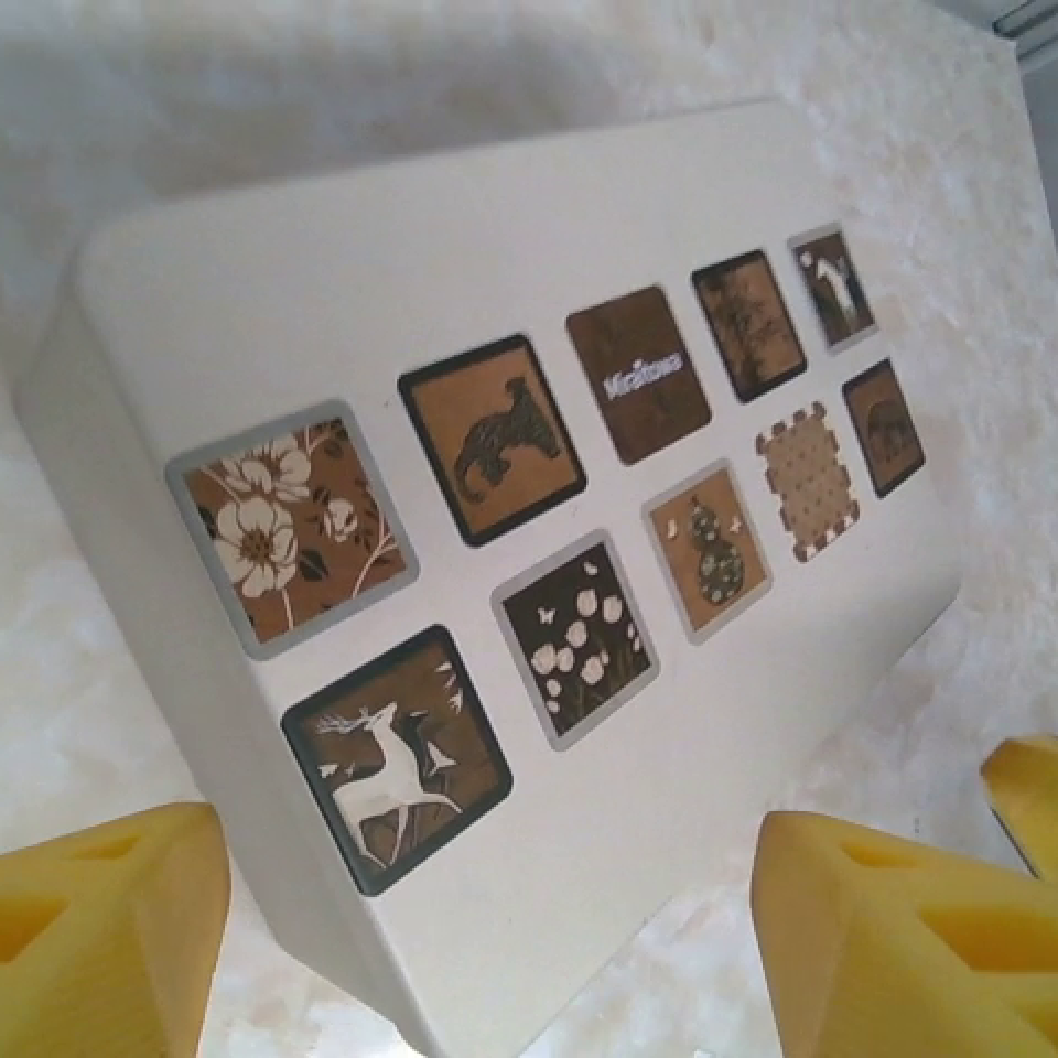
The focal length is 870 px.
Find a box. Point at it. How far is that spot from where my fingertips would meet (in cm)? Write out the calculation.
Where the fingertips would meet: at (491, 852), depth ≈ 9.4 cm
Box: at (521, 287), depth ≈ 20.0 cm
Forward = object depth - fingertip depth = 20.0 - 9.4 = 10.6 cm
Right of the fingertips ≈ 0.8 cm
Down from the fingertips ≈ -9.1 cm
Distance = sqrt(forward^2 + right^2 + down^2) = sqrt(10.6^2 + 0.8^2 + (-9.1)^2) = 14.0 cm
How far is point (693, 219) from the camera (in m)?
0.24
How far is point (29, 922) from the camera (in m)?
0.07
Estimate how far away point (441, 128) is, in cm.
30.3
